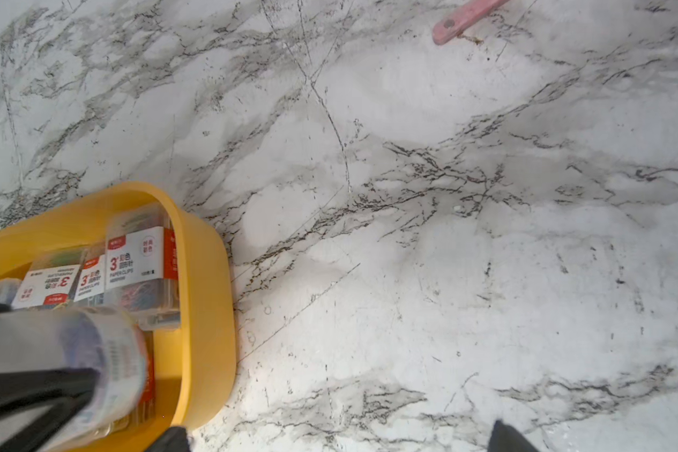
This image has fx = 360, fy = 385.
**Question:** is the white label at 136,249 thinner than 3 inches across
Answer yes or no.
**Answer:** Yes.

